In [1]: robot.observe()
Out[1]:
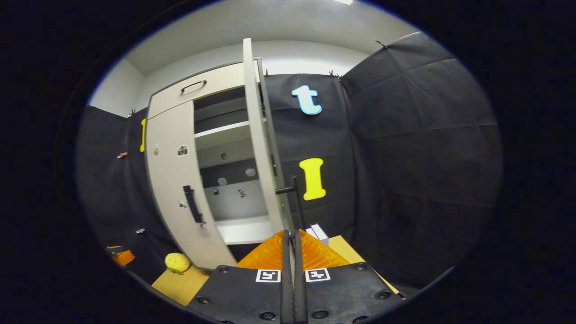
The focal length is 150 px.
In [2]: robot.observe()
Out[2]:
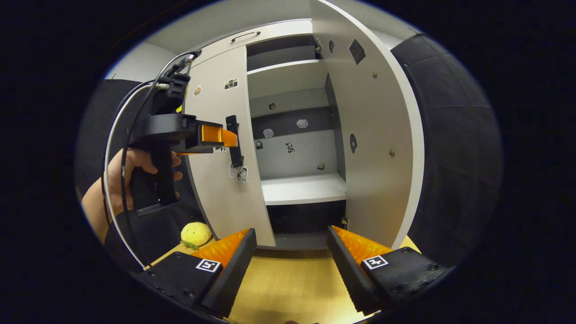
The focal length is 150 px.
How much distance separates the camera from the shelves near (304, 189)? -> Approx. 0.483 m.
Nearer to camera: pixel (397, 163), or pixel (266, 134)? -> Pixel (397, 163).
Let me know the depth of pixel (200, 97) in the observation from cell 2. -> Approx. 0.315 m.
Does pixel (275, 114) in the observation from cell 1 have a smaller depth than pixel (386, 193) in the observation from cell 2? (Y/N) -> N.
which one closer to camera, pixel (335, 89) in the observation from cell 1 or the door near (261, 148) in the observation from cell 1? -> The door near (261, 148) in the observation from cell 1.
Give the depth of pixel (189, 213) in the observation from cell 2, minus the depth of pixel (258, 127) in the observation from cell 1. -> 0.602 m.
